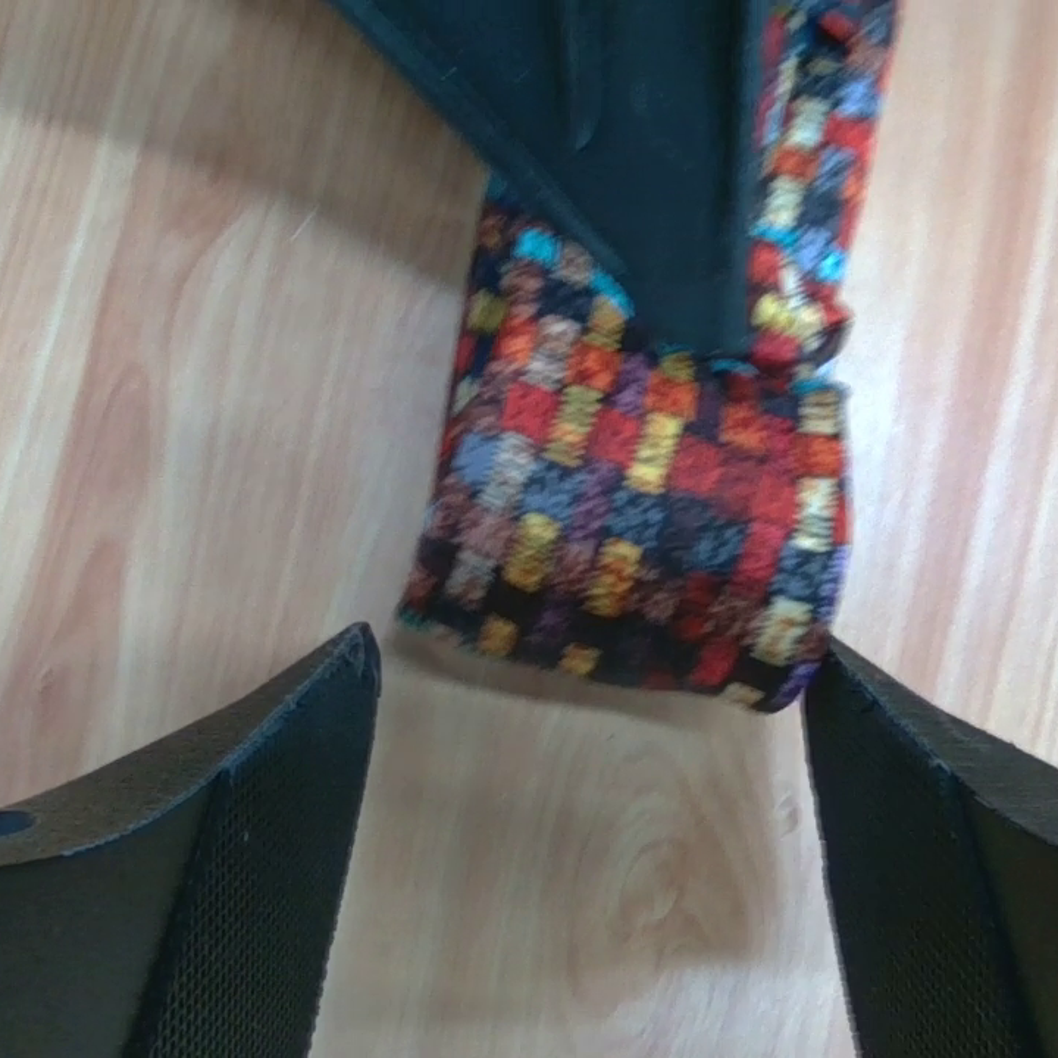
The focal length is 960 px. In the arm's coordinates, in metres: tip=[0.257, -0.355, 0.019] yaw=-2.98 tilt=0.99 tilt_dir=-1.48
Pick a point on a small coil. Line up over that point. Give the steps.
Small coil: pixel (634, 507)
Where the gripper would land: (588, 659)
Offset right in the picture ≈ 0.004 m
Offset up in the picture ≈ 0.021 m
Picture right, in the arm's axes = (cos(yaw), sin(yaw)) = (cos(-2.98), sin(-2.98)) = (-0.987, -0.161)
Picture up, in the arm's axes = (-sin(yaw), cos(yaw)) = (0.161, -0.987)
Move = offset right × picture right + offset up × picture up = 0.004 × (-0.987, -0.161) + 0.021 × (0.161, -0.987) = (-0.001, -0.021) m
Goal = tip + move = (0.257, -0.355) + (-0.001, -0.021) = (0.256, -0.376) m
Length of the move = √((-0.001)² + (-0.021)²) = 0.021 m
Lined up already (within 0.02 m)? 0.021 ≥ 0.02, so no
